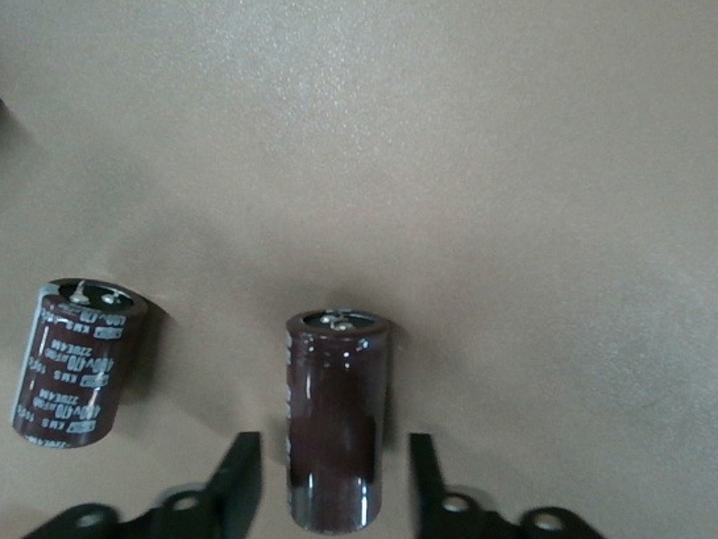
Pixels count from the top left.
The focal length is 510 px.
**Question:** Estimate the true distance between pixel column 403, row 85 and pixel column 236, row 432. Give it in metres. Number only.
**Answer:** 0.126

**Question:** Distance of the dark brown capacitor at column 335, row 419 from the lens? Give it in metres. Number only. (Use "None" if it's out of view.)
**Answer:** 0.136

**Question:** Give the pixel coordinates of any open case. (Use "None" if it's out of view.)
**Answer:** None

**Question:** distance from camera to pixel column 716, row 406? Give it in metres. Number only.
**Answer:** 0.156

